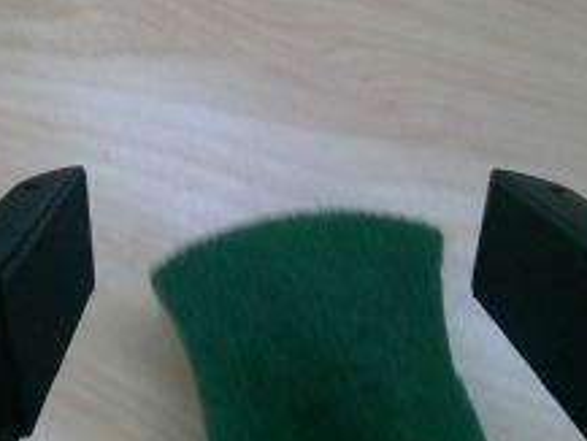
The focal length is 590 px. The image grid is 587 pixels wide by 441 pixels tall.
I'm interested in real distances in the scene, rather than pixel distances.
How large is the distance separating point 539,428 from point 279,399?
0.077m

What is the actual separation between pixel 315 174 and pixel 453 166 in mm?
46

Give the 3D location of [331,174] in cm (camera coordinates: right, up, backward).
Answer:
(1.2, 1.5, -19.3)

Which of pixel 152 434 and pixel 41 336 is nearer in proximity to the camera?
pixel 41 336

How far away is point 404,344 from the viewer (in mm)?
143

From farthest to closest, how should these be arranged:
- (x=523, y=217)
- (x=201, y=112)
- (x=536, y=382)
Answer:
(x=201, y=112) > (x=536, y=382) > (x=523, y=217)

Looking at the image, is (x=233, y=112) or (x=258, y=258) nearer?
(x=258, y=258)

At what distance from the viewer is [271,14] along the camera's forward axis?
0.219 meters

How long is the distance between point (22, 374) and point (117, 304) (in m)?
0.101

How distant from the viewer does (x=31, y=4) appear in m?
0.213

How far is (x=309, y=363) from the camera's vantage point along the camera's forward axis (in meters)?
0.139

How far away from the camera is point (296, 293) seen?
0.475 feet

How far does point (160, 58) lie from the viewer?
0.680 ft

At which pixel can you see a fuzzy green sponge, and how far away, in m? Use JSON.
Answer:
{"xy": [328, 363], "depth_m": 0.139}

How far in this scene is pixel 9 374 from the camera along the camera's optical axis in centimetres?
6.9

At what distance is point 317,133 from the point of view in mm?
199

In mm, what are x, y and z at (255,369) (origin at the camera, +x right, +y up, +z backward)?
(-9, -35, -140)

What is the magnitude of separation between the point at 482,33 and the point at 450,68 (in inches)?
0.86
